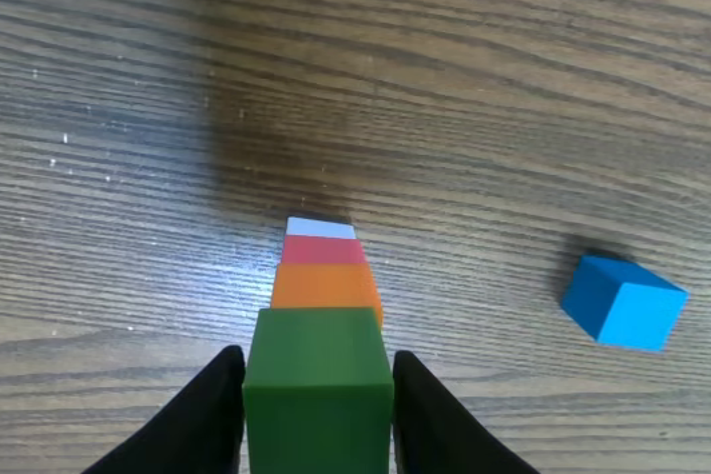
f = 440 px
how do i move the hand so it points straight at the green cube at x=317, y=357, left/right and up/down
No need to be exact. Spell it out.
zero millimetres to the right / fifteen millimetres up

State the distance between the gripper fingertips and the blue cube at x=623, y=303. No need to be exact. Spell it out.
one hundred twenty-eight millimetres

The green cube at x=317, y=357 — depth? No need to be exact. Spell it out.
eighty-two millimetres

